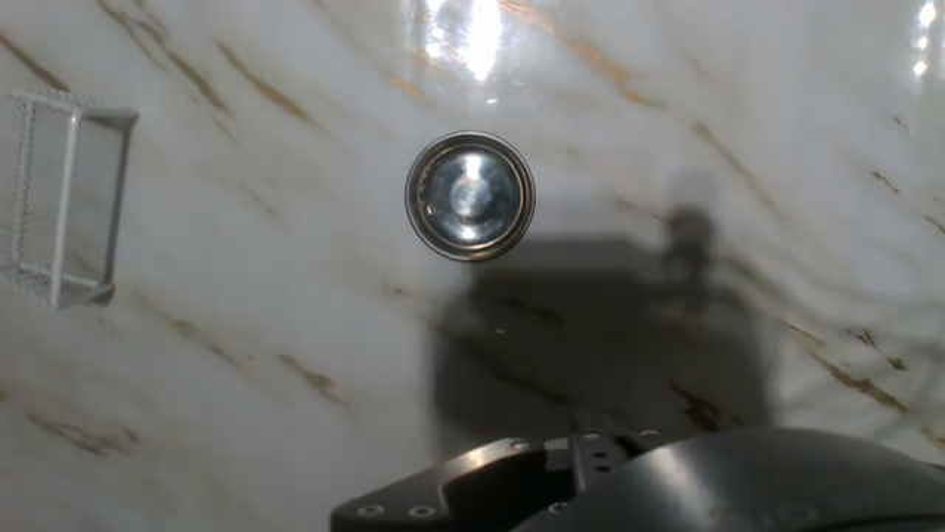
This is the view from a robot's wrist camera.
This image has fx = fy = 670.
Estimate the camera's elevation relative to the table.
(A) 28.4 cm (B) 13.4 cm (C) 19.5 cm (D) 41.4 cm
D
